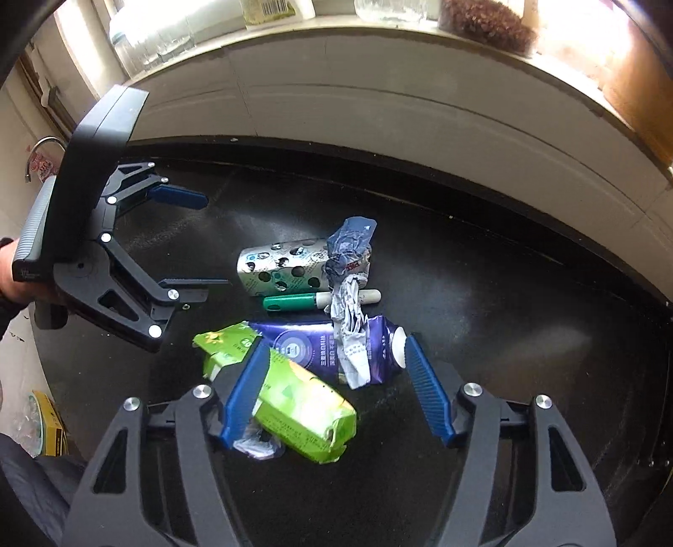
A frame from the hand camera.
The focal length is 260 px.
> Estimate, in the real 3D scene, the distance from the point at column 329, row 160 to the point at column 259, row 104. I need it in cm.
approx. 10.0 cm
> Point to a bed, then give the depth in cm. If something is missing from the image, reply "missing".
missing
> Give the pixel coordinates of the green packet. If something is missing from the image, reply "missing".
column 295, row 396
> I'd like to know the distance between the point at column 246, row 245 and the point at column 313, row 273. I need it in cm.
approx. 9.2 cm
